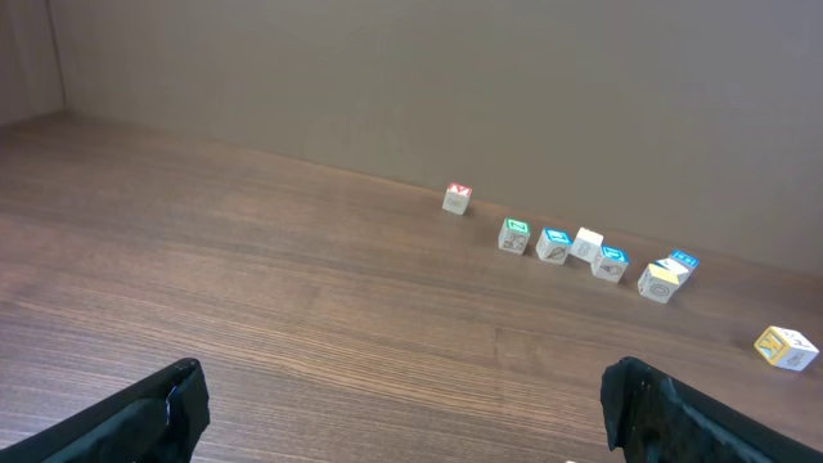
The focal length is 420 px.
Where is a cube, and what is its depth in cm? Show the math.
Pixel: (785, 347)
Endpoints: (772, 363), (800, 333)
Apparent size = √((800 - 772)² + (363 - 333)²) = 41 px
Actual size ≈ 4.3 cm
Distance = focal length · actual size / apparent size = 420 · 4.3 / 41 = 44.0 cm
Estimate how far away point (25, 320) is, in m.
0.285
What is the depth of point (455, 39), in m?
0.529
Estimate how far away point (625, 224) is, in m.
0.636
